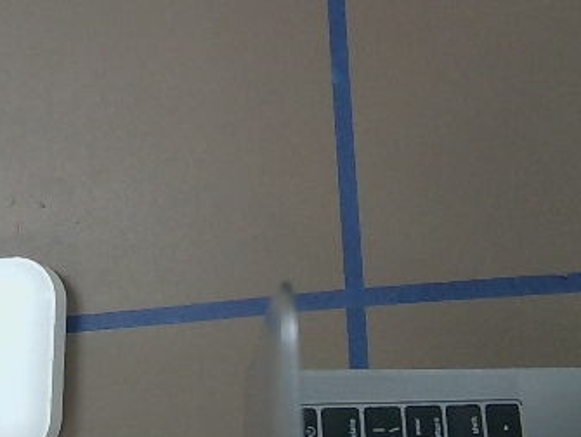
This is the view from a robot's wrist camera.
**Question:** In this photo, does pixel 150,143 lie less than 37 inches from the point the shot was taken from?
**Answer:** yes

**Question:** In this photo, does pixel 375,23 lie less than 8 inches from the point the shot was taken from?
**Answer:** no

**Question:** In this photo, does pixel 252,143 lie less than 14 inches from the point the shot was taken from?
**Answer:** no

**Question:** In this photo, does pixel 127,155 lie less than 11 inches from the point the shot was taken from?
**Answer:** no

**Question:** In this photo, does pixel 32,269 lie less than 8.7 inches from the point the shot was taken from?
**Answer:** no

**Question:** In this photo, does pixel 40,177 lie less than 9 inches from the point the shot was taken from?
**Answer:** no

